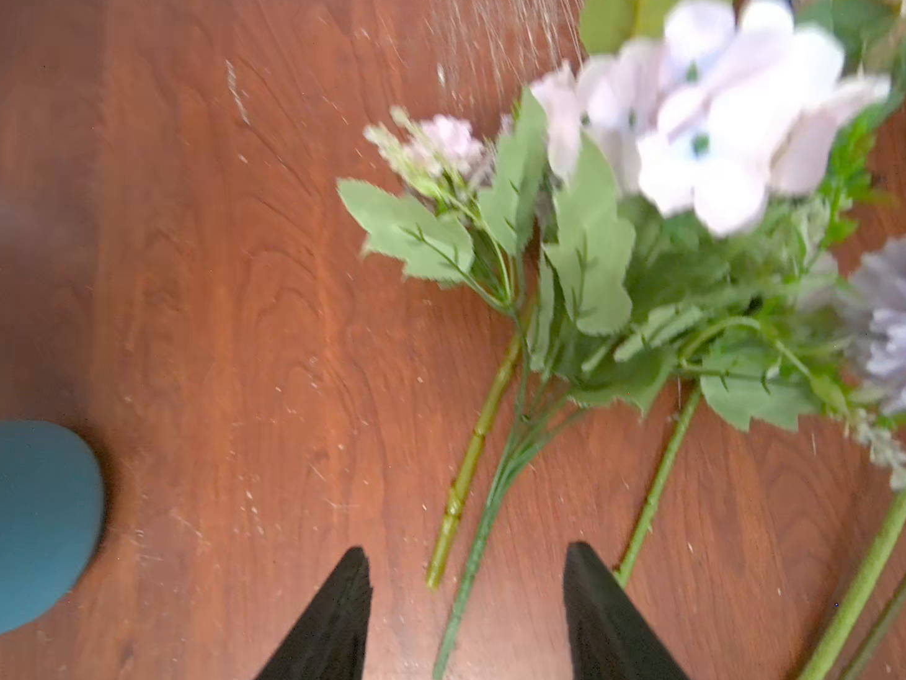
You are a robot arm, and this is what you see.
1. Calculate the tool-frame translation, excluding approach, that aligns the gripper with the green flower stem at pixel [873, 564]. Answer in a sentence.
In gripper coordinates, pointing the fingers straight at the green flower stem at pixel [873, 564] calls for a shift of 186 mm right and 89 mm down.
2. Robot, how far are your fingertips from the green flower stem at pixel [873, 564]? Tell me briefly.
Around 217 mm to the green flower stem at pixel [873, 564].
